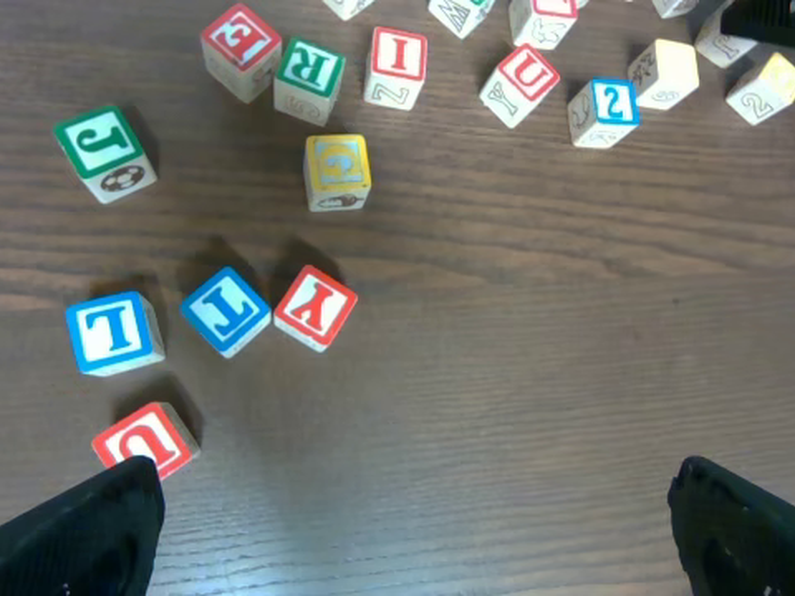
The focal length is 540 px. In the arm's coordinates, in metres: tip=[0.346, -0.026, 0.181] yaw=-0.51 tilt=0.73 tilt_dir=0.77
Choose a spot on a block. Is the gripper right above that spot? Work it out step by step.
Block: at (100, 143)
Where the gripper would land: (316, 447)
Gap right in the picture ≈ -0.108 m
Gap up in the picture ≈ 0.136 m
Picture right, in the arm's axes = (cos(yaw), sin(yaw)) = (cos(-0.51), sin(-0.51)) = (0.873, -0.488)
Picture up, in the arm's axes = (-sin(yaw), cos(yaw)) = (0.488, 0.873)
Move = gap right × picture right + gap up × picture up = -0.108 × (0.873, -0.488) + 0.136 × (0.488, 0.873) = (-0.028, 0.171) m
Goal = tip + move = (0.346, -0.026) + (-0.028, 0.171) = (0.318, 0.145) m
Distance to move = √((-0.028)² + 0.171²) = 0.173 m
Lined up (within 0.02 m)? 0.173 ≥ 0.02, so no
